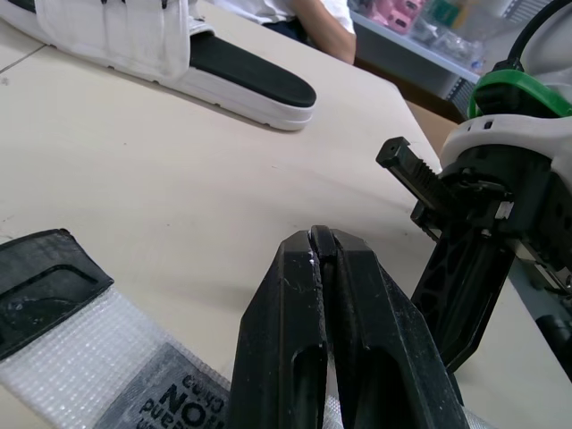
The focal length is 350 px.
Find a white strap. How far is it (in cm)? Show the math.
Pixel: (139, 36)
Edges: (53, 39), (189, 39)
Size in pixels = 189 - 53 = 136 px
Real size ≈ 9.8 cm
Distance = focal length * real size / size in pixels = 350 * 9.8 / 136 = 25.2 cm
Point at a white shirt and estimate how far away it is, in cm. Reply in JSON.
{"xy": [269, 12], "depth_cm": 87.3}
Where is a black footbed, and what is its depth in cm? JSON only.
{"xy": [217, 57], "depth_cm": 30.4}
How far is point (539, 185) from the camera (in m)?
0.137
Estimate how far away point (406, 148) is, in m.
0.151
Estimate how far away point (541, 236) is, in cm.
13.6
